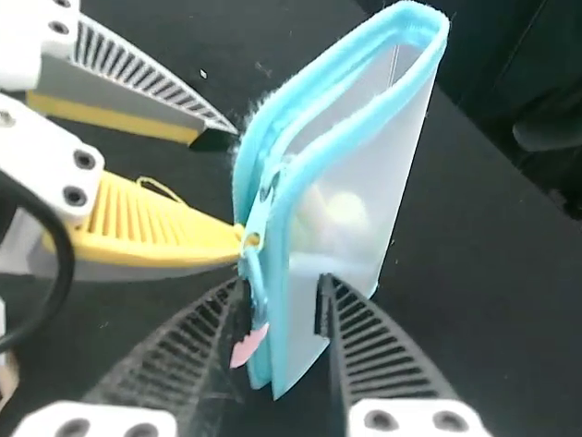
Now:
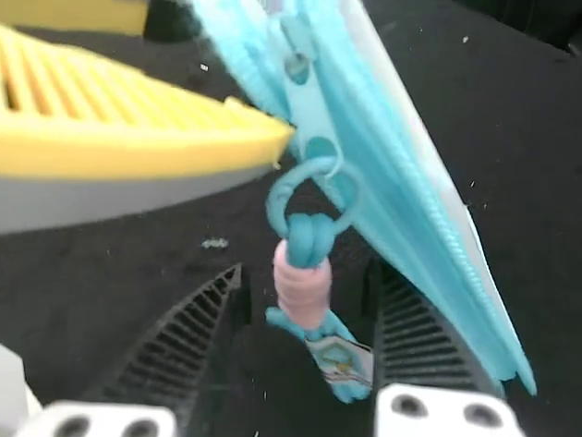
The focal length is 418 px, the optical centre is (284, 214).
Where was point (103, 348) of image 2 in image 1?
[68, 305]
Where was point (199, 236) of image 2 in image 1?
hidden
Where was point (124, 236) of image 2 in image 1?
hidden
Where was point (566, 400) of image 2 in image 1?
hidden
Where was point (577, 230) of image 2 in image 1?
[449, 281]
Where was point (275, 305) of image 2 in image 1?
hidden
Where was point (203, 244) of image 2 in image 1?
hidden
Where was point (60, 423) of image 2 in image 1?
on the gripper
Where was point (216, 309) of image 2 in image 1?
on the gripper
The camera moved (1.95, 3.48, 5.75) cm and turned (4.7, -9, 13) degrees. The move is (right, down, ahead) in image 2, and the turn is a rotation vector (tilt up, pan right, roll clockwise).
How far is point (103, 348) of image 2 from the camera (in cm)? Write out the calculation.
Same point in image 1: (68, 305)
Lens distortion: small
Corrected for the turn = (68, 305) rotated by (-4.7, 9, -13) degrees = (169, 372)
Shift in x = 169 - 103 = 66 px
Pixels from centre = 169 - 284 = -115 px
Depth = (focal length * move right - pixels from centre * move ahead) / shift = (418 * 1.95 - (-115) * 5.75) / 66 = (815.1 - (-661.25)) / 66 = 1476.35 / 66 = 22.4 cm
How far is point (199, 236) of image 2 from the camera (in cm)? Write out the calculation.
Same point in image 1: hidden, so can't triangulate
Depth ≈ 26.5 cm
